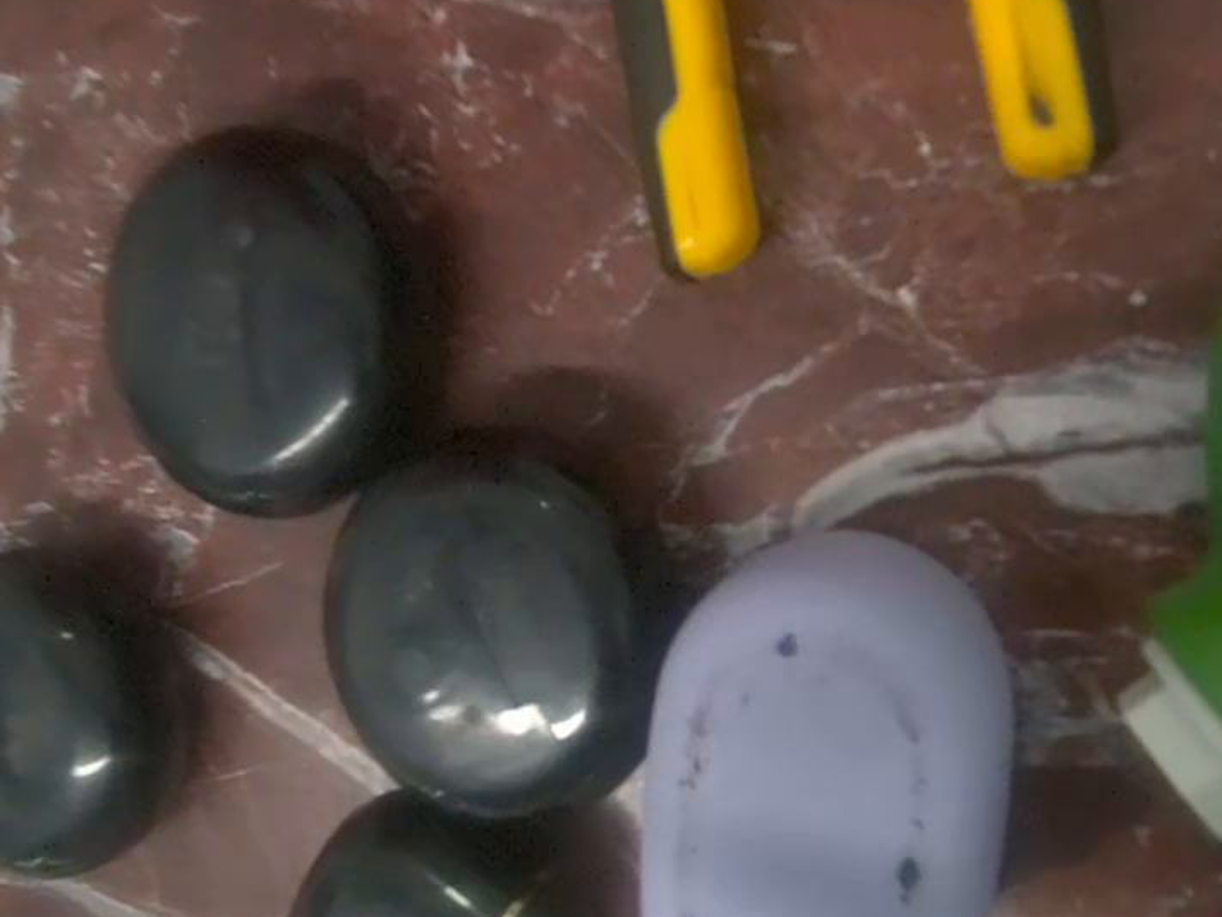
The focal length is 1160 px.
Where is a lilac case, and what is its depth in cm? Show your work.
Location: (821, 806)
Edge pixels: (640, 800), (1007, 827)
Span in the image = √((1007 - 640)² + (827 - 800)²) = 368 px
Actual span ≈ 4.0 cm
Distance = focal length · actual span / span in the image = 1160 · 4.0 / 368 = 12.6 cm
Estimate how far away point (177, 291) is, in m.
0.154
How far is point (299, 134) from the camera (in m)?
0.156
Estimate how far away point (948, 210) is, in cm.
13.7
